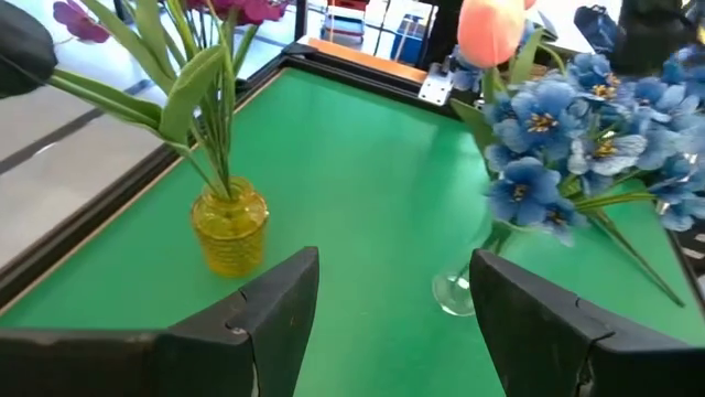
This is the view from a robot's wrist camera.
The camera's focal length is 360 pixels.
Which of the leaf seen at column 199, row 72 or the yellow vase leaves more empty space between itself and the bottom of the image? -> the leaf
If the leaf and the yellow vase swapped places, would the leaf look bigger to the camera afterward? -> no
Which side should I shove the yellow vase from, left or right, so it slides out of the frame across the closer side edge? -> right
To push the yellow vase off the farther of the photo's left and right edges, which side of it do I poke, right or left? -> left
